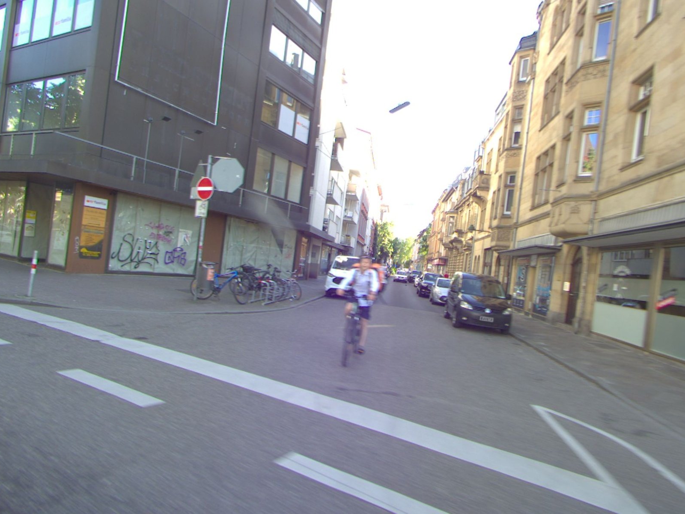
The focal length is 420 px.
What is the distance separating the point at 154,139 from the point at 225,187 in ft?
18.0

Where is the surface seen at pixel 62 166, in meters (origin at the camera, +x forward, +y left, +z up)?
(13.99, 8.84, 2.74)

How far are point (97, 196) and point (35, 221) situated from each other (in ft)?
11.7

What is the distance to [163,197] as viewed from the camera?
49.7 feet

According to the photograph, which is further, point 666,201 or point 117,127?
point 117,127

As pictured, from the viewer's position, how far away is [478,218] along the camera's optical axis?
35477mm

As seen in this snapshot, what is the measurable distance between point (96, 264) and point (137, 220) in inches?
78.7

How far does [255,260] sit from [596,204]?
14.5m

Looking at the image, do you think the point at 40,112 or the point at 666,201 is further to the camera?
the point at 40,112

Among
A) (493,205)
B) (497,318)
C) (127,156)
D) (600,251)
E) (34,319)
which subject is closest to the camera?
(34,319)

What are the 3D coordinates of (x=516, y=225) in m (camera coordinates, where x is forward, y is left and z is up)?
(23.07, -9.72, 1.71)

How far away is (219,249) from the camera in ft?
60.6

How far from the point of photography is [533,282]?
791 inches

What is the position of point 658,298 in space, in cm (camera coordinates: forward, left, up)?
(990, -774, -98)

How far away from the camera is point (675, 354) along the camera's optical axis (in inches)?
360

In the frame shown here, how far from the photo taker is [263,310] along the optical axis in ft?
39.4

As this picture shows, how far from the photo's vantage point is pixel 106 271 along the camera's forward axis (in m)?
14.6

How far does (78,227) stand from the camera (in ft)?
44.9

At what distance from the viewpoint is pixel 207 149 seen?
17.4 meters

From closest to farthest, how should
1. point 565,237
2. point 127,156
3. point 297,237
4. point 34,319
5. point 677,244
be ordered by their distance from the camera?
point 34,319 → point 677,244 → point 127,156 → point 565,237 → point 297,237

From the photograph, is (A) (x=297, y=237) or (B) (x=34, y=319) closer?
(B) (x=34, y=319)

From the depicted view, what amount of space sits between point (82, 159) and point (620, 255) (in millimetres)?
17532

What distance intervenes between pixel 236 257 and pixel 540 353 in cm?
1354
